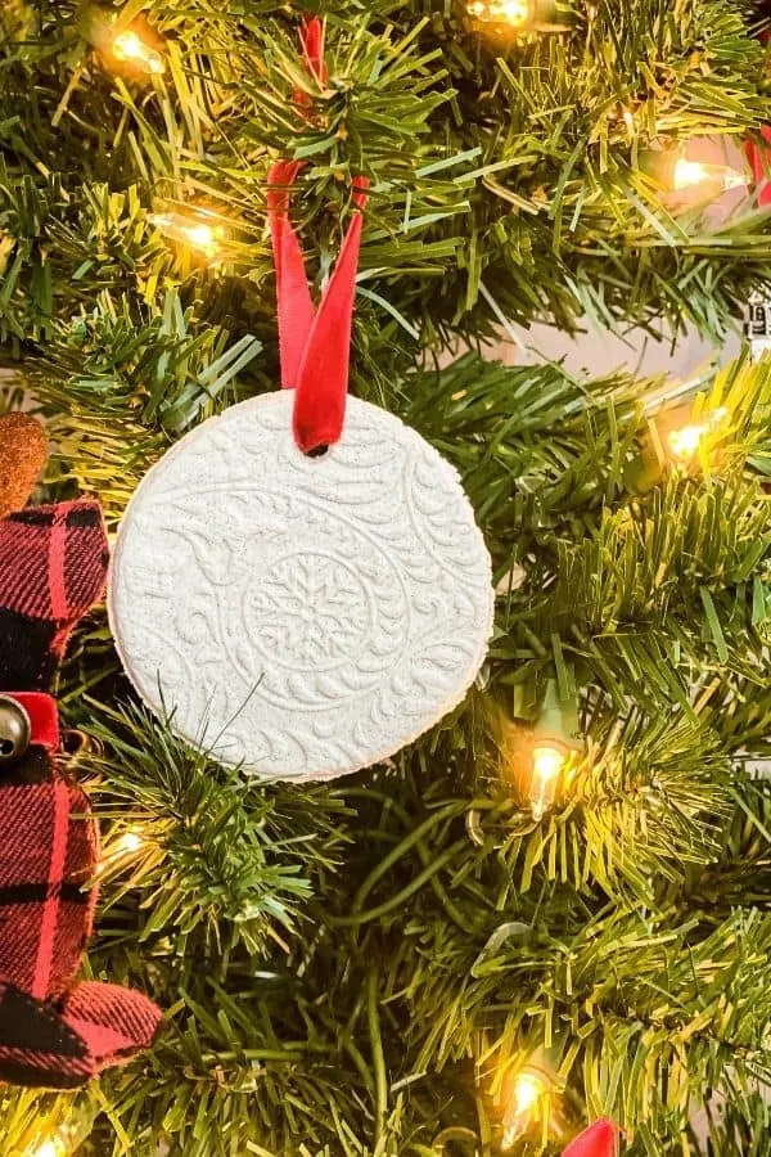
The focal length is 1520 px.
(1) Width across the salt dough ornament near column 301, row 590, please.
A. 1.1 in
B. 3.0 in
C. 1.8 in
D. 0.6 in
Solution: B
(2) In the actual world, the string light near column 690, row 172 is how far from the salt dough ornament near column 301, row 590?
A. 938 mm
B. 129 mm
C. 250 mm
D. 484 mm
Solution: B
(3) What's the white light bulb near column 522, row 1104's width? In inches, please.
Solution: 0.2 in.
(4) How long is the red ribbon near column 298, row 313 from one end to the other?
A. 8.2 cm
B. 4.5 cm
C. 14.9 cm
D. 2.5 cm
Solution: A
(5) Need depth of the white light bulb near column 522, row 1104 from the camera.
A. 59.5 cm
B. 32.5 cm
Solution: B
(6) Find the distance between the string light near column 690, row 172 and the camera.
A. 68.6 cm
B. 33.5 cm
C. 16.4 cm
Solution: B
